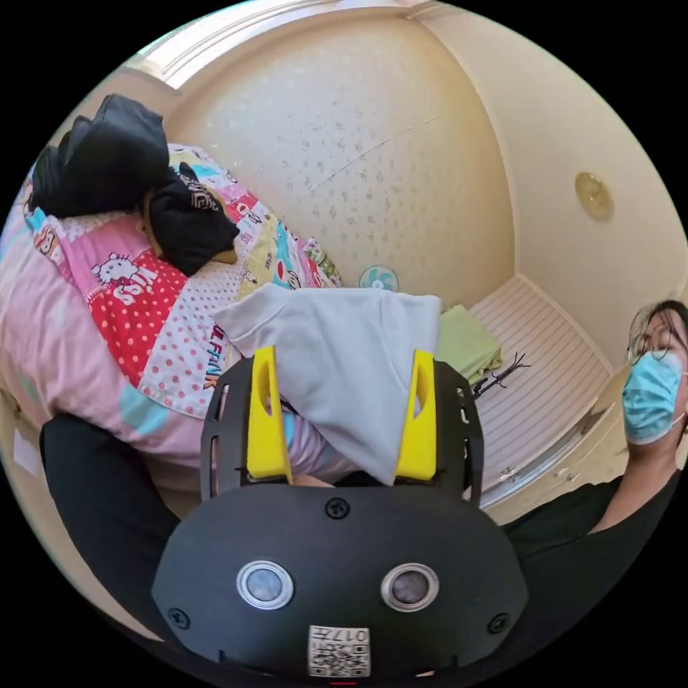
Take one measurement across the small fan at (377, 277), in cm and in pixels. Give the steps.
Physical size ≈ 33.8 cm
Endpoints: (361, 275), (397, 280)
Apparent size = √((397 - 361)² + (280 - 275)²) = 36 px
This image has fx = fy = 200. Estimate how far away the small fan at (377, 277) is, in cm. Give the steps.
Distance from the camera = focal length × physical size / apparent size = 200 × 33.8 / 36 = 187.8 cm
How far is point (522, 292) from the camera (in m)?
2.341
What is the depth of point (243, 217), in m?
0.783
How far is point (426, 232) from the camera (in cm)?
173.3
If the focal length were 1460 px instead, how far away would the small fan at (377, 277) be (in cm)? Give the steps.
Distance from the camera = focal length × physical size / apparent size = 1460 × 33.8 / 36 = 1370.8 cm
